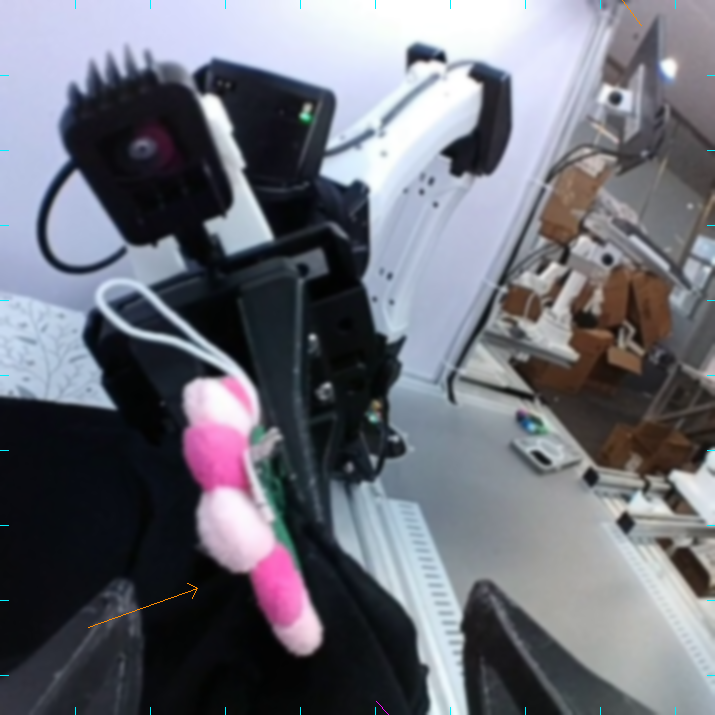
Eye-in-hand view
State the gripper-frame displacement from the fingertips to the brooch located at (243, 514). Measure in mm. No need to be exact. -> 11 left, 19 up and 9 forward
